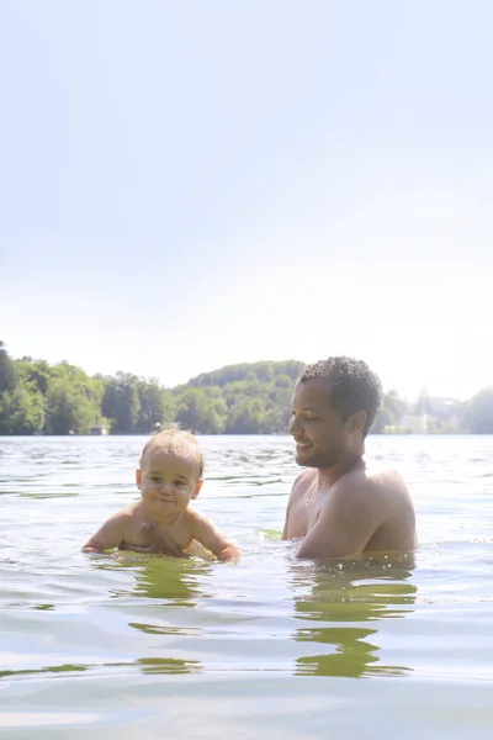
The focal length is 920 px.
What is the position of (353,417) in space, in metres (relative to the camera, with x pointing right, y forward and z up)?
(0.60, 5.13, -0.27)

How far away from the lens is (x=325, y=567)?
4668 mm

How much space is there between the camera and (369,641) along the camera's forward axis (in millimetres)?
2994

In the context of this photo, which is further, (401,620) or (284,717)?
(401,620)

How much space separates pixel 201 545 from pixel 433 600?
2.04 m

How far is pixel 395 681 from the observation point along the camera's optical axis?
2.47 metres

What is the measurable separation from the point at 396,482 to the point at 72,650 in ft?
8.44

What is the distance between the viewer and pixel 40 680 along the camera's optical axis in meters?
2.50

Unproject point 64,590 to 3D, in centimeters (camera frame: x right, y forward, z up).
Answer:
(-82, 412, -99)

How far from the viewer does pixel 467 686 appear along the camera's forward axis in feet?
8.06

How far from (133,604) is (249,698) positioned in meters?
1.42

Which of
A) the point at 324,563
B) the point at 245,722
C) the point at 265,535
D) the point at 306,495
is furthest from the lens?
the point at 265,535

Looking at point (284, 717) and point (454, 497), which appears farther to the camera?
point (454, 497)

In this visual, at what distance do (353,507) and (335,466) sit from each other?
429mm

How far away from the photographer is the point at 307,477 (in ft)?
19.6

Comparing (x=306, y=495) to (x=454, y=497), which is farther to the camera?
(x=454, y=497)

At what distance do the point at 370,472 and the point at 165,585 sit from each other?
134cm

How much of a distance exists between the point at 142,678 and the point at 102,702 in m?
0.21

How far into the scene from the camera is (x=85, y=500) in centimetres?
1030

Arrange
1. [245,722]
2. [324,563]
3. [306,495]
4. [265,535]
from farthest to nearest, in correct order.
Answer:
[265,535] → [306,495] → [324,563] → [245,722]

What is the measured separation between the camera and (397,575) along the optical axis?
4641mm

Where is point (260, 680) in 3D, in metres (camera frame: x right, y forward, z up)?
(0.04, 2.51, -0.85)

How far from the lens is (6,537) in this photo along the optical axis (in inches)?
260
